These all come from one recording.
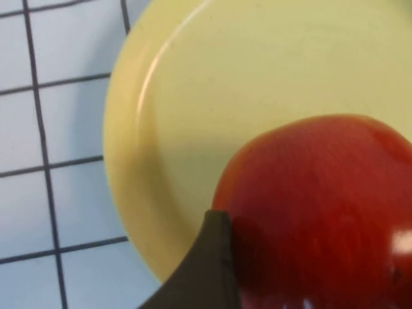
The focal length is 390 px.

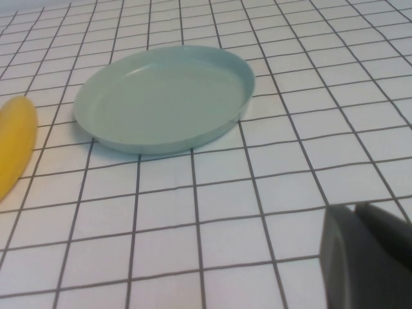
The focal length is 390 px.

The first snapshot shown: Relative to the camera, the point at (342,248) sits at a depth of 0.086 meters.
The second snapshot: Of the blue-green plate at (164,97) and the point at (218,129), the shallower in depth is the point at (218,129).
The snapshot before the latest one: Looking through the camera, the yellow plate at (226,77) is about 0.201 meters away.
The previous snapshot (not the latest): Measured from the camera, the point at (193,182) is 0.197 meters away.
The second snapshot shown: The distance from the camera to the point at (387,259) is 0.079 meters.
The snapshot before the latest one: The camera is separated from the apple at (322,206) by 0.090 meters.
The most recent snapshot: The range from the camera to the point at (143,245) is 0.286 meters.
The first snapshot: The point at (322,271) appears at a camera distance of 0.087 meters.
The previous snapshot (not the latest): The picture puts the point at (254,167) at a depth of 0.105 meters.
